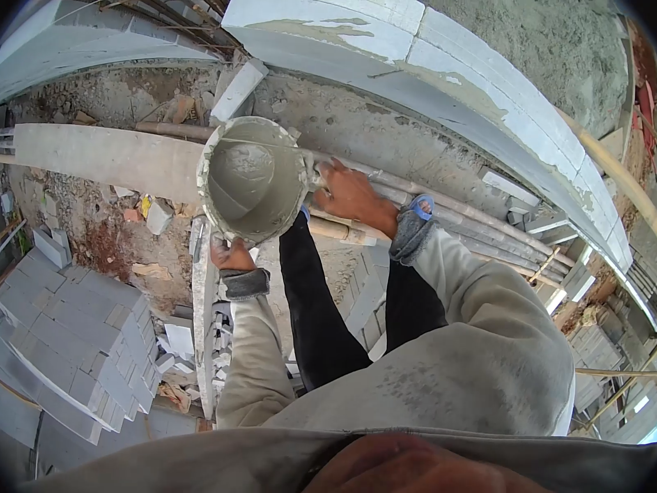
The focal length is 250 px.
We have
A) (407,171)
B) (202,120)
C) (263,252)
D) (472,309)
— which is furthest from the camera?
(263,252)

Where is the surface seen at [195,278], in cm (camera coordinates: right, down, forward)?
(-72.6, 17.0, 124.2)

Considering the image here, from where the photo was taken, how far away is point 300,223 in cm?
82.5

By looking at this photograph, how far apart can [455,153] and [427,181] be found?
0.236m

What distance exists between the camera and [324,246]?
4.924ft

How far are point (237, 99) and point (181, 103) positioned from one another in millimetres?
499

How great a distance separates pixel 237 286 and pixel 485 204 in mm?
1593

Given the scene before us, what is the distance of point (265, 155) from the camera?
1.866ft

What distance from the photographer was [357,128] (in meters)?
1.097

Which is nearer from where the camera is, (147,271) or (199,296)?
(199,296)

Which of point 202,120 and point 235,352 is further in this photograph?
point 202,120

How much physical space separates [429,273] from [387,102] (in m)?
0.758

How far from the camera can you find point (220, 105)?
2.492 feet

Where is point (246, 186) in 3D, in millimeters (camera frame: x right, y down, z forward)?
(-203, -151, 593)

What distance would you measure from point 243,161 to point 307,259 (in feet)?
0.995

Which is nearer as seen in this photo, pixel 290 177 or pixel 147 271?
pixel 290 177

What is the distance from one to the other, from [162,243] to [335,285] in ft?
3.911

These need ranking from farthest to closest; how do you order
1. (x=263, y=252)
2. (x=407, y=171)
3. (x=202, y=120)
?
(x=263, y=252), (x=407, y=171), (x=202, y=120)

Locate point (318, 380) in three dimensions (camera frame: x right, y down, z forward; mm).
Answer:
(-21, 277, 472)

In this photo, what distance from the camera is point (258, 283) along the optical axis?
16.72 inches

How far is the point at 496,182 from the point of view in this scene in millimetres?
1211

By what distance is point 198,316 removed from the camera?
140.0cm

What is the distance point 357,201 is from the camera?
1.302ft
